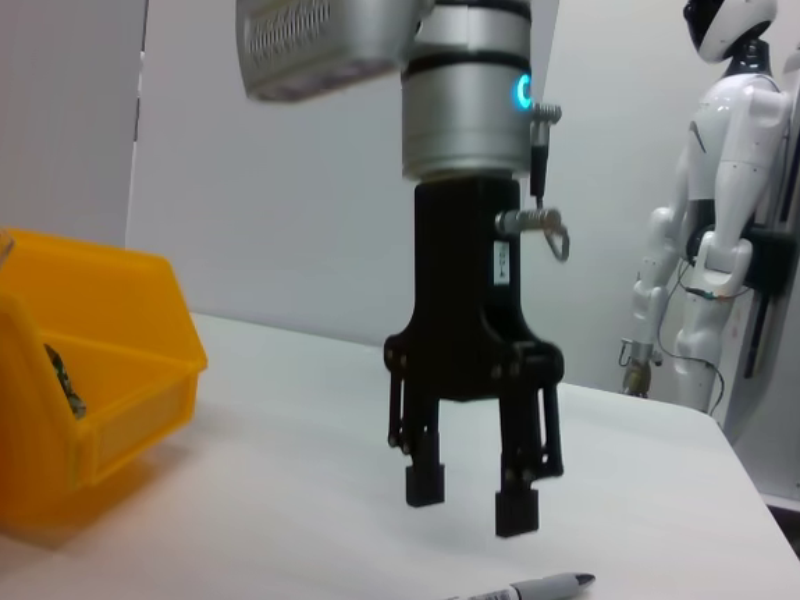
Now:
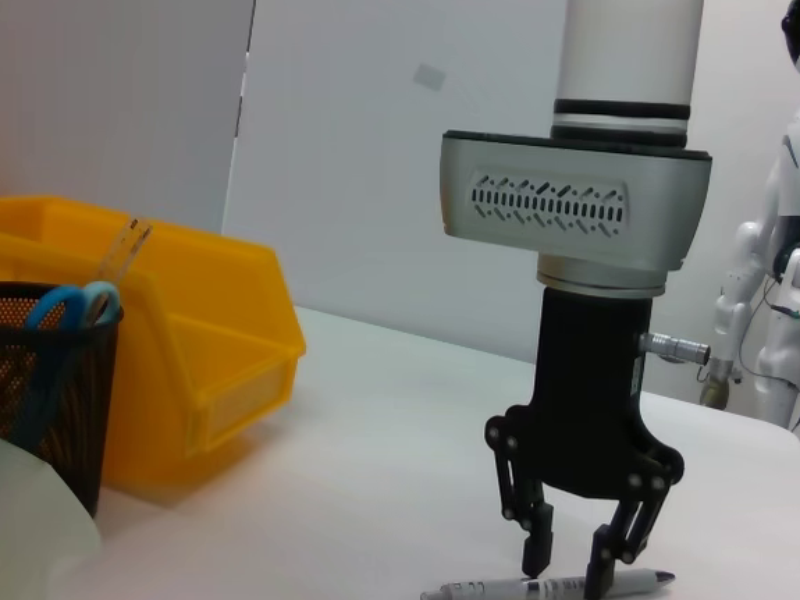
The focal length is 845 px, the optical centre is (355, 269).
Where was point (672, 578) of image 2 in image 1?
[592, 579]
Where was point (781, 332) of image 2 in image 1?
[696, 313]
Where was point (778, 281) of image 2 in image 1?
[691, 264]
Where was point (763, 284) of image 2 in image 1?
[677, 268]
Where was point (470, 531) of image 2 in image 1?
[386, 545]
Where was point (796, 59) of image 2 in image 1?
[699, 46]
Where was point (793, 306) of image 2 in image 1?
[707, 288]
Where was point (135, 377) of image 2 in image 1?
[8, 408]
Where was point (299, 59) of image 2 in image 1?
[197, 57]
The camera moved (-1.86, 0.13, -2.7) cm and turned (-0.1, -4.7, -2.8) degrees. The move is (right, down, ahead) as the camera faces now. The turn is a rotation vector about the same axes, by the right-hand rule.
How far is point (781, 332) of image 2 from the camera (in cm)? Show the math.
Same point in image 1: (696, 313)
Lens distortion: small
Without the rotation = (696, 313) rotated by (0.1, 4.7, 2.8) degrees = (777, 332)
Parallax in x = 777 - 781 = -4 px, too small to triangulate
Depth ≈ 168.7 cm
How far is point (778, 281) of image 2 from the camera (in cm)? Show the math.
Same point in image 1: (691, 264)
Lens distortion: small
Without the rotation = (691, 264) rotated by (0.1, 4.7, 2.8) degrees = (774, 281)
Parallax in x = 774 - 778 = -4 px, too small to triangulate
Depth ≈ 177.2 cm
